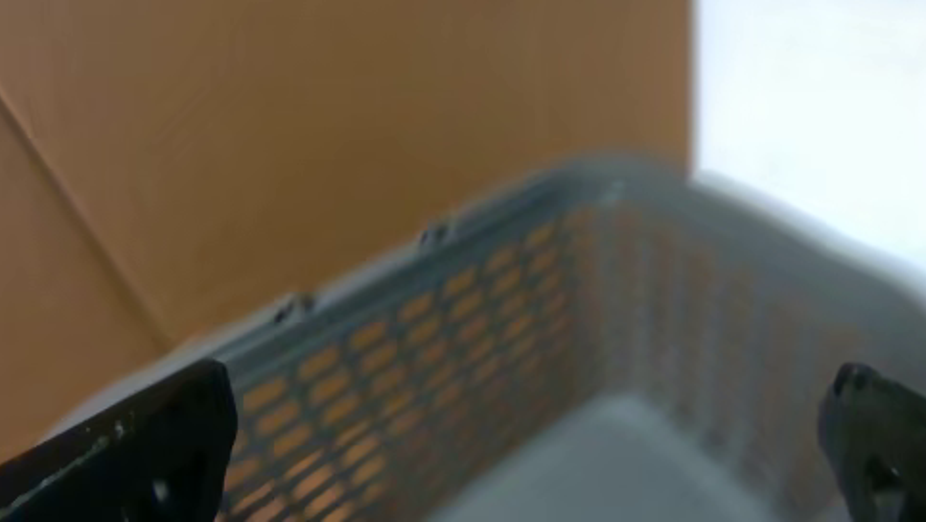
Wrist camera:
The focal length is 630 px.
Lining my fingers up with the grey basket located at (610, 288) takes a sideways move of 6.9 centimeters to the right.
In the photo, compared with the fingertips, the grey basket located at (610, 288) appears higher.
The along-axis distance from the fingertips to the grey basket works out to 33.3 centimeters.
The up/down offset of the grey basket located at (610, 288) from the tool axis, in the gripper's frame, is 22.4 centimeters down.
